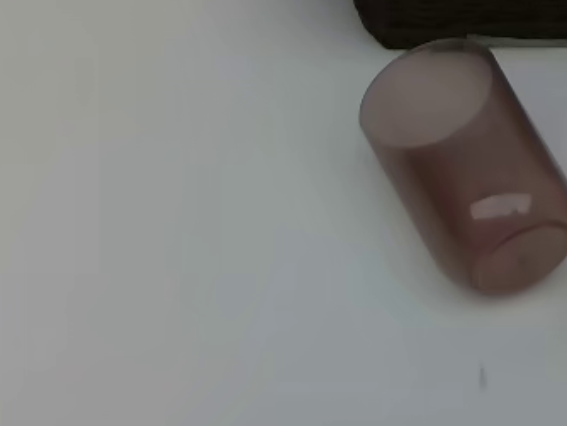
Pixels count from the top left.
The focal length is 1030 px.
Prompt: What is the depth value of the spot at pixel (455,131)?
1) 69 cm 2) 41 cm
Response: 2

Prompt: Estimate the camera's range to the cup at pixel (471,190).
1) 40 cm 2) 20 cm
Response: 1

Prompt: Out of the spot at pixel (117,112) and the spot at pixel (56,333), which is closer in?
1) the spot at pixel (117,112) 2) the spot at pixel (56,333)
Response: 2

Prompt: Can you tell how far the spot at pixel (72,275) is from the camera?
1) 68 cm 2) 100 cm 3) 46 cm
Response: 3

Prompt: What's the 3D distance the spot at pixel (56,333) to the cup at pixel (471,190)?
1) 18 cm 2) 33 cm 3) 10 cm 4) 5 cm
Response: 1

